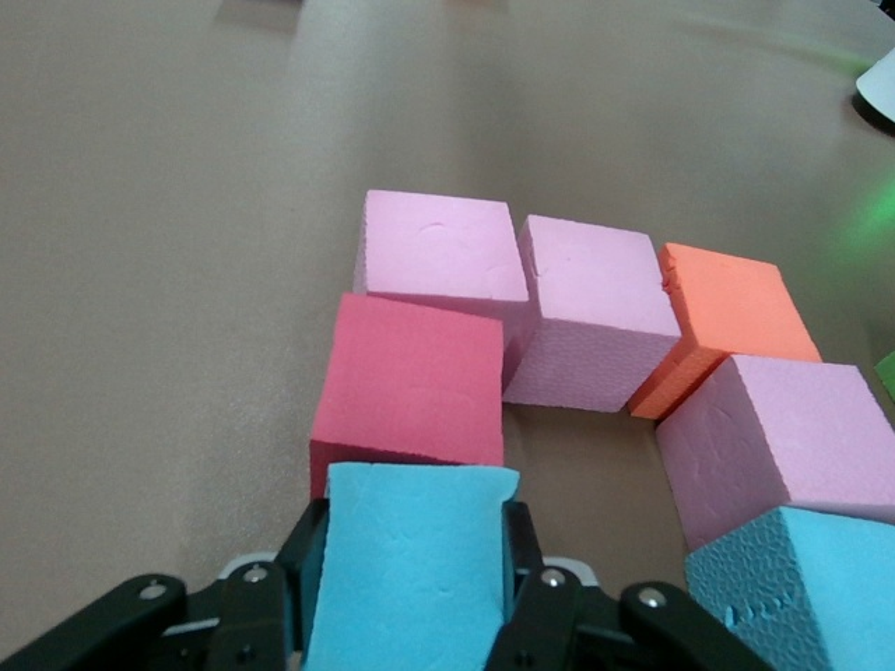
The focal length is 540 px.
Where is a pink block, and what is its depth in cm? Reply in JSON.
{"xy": [602, 325], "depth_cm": 20.9}
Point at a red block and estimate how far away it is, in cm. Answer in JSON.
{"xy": [411, 387], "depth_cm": 17.4}
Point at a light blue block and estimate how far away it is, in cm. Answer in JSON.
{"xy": [800, 580], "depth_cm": 16.3}
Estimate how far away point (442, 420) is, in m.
0.17
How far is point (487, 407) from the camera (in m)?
0.17
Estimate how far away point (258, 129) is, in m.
0.34
